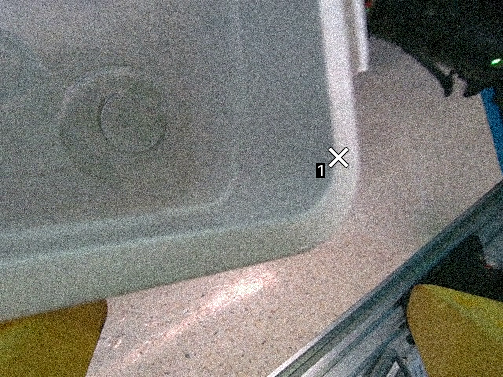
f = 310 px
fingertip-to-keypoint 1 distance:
2 inches
